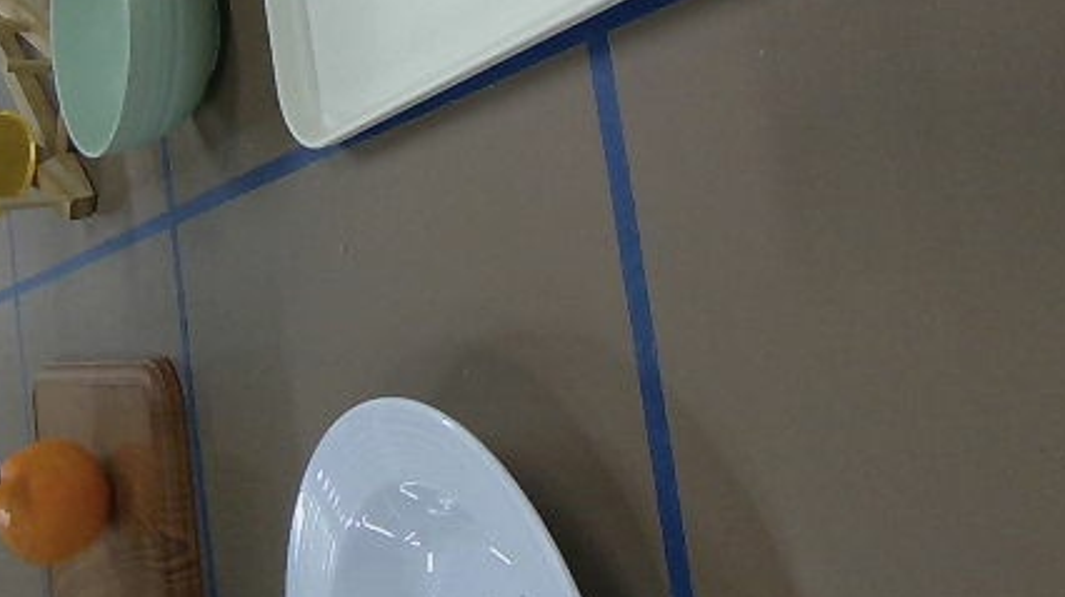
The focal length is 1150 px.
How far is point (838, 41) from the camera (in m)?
0.284
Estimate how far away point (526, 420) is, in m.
0.397
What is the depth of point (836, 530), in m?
0.293
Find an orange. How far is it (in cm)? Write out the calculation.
Pixel: (53, 495)
Edges: (25, 448), (77, 551)
Apparent span = √((77 - 25)² + (551 - 448)²) = 115 px
Physical span ≈ 7.4 cm
Distance from the camera = focal length × physical span / apparent span = 1150 × 7.4 / 115 = 74.0 cm
